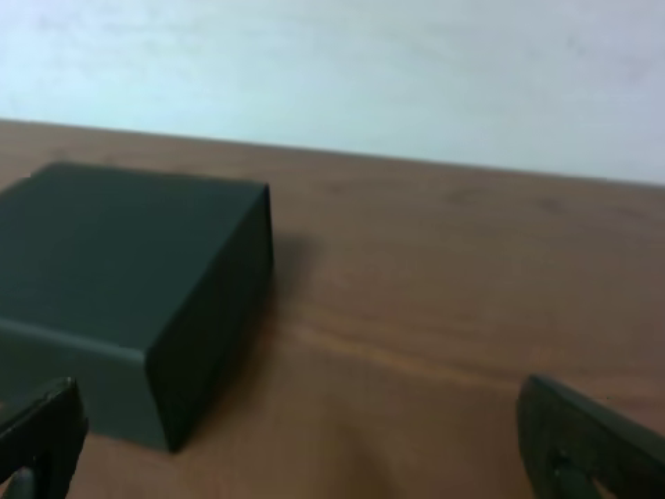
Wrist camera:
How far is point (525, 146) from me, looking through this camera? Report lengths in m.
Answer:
about 0.552 m
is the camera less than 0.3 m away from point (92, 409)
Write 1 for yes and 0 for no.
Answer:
1
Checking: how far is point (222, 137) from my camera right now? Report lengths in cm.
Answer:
about 65.6 cm
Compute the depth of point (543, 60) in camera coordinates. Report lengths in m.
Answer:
about 0.503 m
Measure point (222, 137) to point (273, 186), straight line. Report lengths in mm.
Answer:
about 195 mm
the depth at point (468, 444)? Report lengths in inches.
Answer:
about 10.2 in
